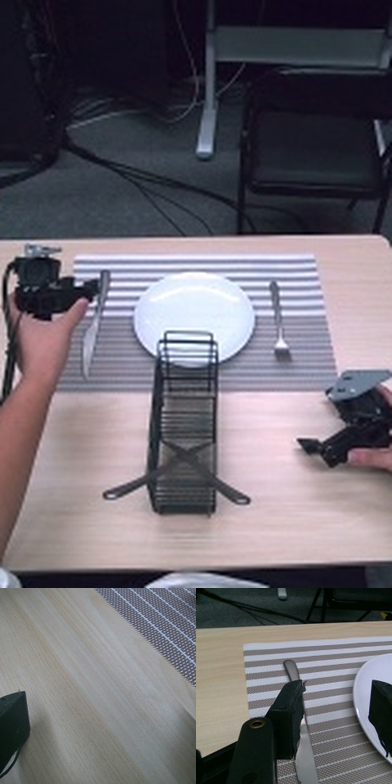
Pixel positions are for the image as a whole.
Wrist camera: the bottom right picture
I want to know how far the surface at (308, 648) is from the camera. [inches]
approx. 11.6 in

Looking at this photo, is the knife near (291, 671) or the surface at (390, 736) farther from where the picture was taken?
the knife near (291, 671)

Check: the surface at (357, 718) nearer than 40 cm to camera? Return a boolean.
true

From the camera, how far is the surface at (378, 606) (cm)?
approx. 86.4 cm

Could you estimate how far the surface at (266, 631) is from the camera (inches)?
approx. 12.4 in

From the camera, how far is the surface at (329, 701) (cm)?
approx. 23.8 cm

